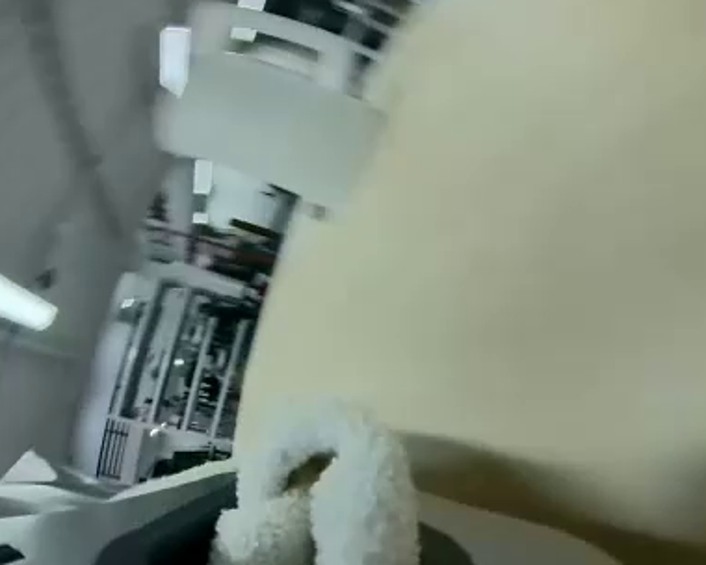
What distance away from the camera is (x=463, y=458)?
97mm

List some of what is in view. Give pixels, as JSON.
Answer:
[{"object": "cloth", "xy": [314, 545]}]

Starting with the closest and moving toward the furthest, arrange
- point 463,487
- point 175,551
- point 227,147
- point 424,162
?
point 175,551
point 463,487
point 424,162
point 227,147

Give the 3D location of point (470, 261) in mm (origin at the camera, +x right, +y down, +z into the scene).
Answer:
(58, -11, 139)

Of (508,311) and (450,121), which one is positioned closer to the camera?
(508,311)

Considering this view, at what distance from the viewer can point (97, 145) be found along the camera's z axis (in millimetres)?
2115

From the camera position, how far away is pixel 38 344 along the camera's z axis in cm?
164.4

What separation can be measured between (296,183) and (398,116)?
0.139 m

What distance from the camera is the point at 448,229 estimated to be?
16.4cm

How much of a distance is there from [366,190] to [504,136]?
188 mm

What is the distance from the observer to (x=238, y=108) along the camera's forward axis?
0.874ft

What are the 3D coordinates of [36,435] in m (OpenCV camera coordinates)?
(-3.300, 1.501, 1.497)

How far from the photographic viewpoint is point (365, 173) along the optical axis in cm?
32.2

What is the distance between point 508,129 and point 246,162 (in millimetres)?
280

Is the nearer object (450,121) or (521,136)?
(521,136)

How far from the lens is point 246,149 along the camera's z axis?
0.299 m

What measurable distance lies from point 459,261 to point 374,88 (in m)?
0.279

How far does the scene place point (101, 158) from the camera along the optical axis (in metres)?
2.233
